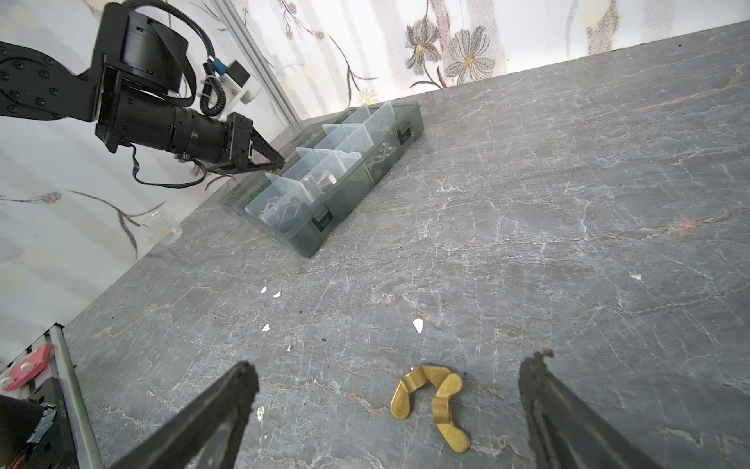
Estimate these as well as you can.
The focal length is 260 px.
1. Is the organizer box at [349, 195] less than 20 centimetres from where the fingers end?
No.
